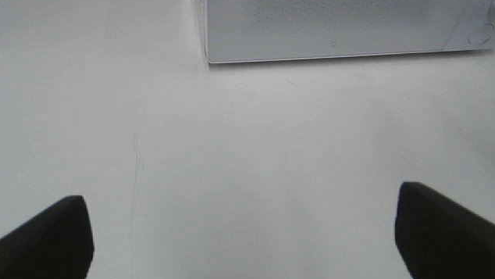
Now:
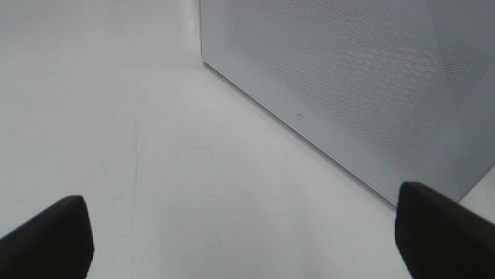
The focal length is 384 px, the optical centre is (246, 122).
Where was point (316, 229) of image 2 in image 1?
[316, 229]
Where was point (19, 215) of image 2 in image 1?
[19, 215]
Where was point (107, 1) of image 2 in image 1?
[107, 1]
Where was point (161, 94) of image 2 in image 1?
[161, 94]
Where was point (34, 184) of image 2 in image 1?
[34, 185]
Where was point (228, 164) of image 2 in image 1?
[228, 164]
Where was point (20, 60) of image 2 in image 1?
[20, 60]
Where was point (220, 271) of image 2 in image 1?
[220, 271]
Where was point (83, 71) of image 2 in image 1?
[82, 71]
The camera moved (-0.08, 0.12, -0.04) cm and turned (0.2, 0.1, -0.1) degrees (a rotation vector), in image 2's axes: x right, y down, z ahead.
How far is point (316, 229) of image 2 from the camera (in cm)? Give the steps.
Same point in image 1: (316, 229)
Lens distortion: small
With the camera's turn undone = (316, 229) rotated by (-0.2, -0.1, 0.1) degrees = (315, 231)
Disparity in y = 231 − 229 = 2 px, too small to triangulate
Depth by eye ≈ 39.1 cm
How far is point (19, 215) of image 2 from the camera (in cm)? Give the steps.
Same point in image 1: (19, 215)
Lens distortion: small
With the camera's turn undone = (19, 215) rotated by (-0.2, -0.1, 0.1) degrees = (18, 216)
Disparity in x = 18 − 19 = -1 px, too small to triangulate
Depth by eye ≈ 38.1 cm
